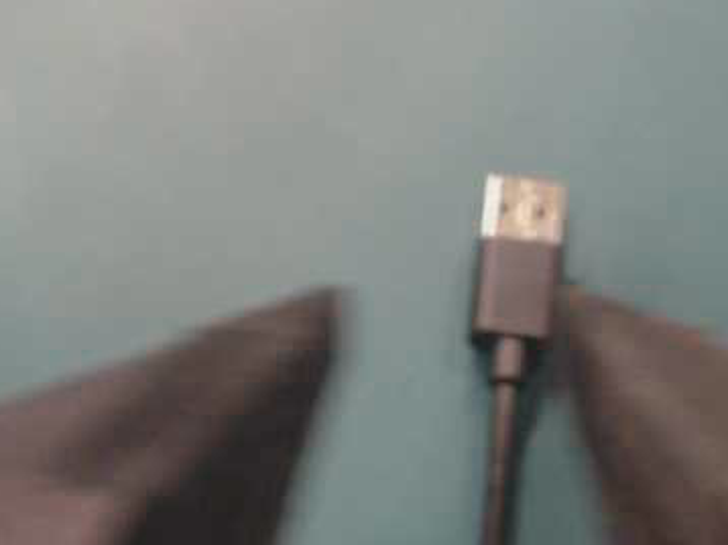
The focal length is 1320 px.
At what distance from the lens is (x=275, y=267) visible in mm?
209

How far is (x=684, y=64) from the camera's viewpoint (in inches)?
8.71

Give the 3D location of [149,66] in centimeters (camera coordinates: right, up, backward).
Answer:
(-3.6, 3.5, -22.9)

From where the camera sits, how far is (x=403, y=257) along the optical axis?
208 mm

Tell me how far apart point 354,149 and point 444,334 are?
3.6cm

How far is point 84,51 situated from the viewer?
0.231m

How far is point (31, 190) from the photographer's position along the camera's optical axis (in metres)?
0.220

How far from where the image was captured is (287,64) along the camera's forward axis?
226mm

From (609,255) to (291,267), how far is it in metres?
0.050

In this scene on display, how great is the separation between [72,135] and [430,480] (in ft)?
0.279

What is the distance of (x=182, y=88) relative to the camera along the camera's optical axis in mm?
226

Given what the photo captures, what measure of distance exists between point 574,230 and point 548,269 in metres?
0.015

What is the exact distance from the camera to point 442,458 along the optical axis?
19.4cm

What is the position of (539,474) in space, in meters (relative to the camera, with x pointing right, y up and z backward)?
(0.026, -0.030, -0.192)

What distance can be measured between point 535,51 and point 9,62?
3.56 inches

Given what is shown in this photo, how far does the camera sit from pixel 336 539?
190 mm

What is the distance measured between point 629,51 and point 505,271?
0.052m

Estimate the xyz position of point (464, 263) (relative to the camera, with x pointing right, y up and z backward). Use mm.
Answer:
(16, 1, -207)
